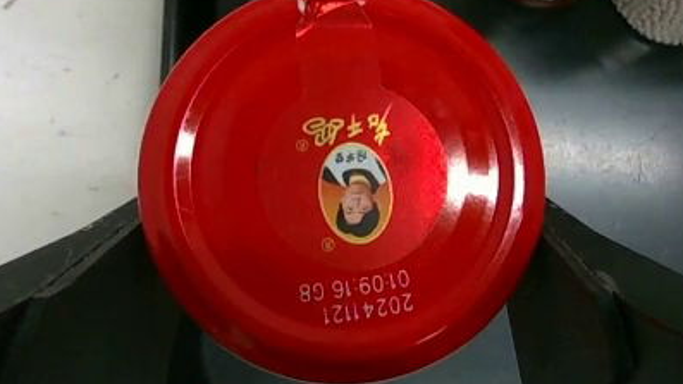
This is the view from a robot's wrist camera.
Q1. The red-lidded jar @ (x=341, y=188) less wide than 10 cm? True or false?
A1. true

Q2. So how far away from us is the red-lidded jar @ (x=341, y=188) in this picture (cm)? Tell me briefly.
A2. Roughly 10.2 cm from the viewpoint.

